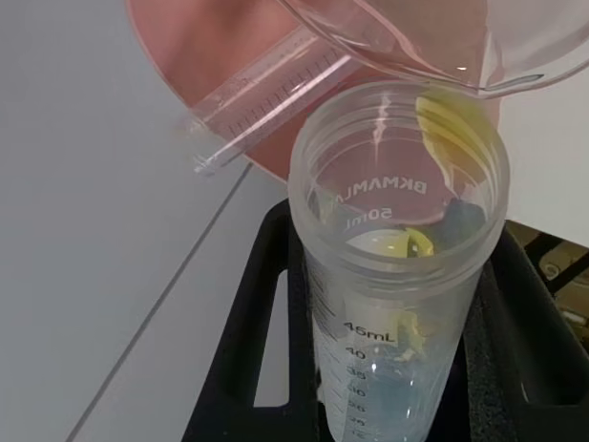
Question: Less than 40 centimeters between the lens and the surface at (34, 98)?
A: No B: Yes
Answer: B: Yes

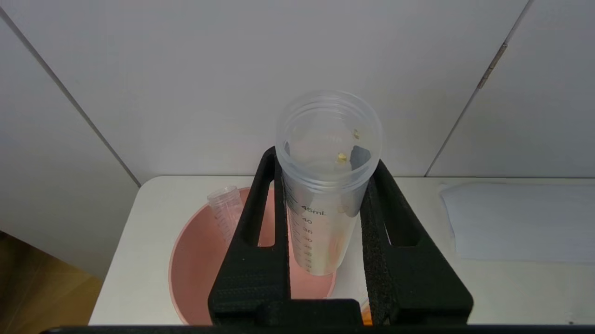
Question: Less than 3 centimeters between the lens and the surface at (434, 306)?
A: Yes B: No
Answer: B: No

